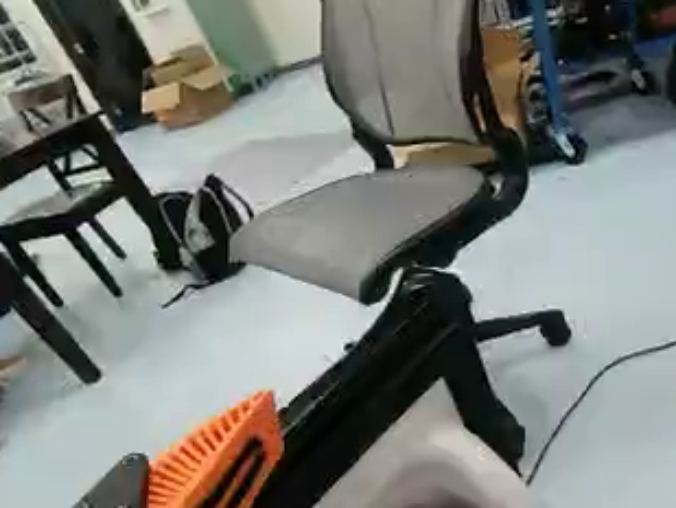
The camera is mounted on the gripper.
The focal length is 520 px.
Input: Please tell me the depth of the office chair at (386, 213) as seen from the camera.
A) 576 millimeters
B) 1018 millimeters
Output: B)
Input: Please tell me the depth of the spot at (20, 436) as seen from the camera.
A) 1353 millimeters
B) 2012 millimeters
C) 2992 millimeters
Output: B)
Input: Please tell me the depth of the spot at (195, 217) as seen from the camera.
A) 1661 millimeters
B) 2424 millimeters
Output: B)
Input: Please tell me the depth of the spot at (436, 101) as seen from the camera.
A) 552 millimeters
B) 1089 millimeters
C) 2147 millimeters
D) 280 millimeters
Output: B)
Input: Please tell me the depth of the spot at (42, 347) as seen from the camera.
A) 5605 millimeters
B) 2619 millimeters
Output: B)
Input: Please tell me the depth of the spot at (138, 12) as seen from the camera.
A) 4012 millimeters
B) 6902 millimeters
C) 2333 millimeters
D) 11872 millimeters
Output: B)
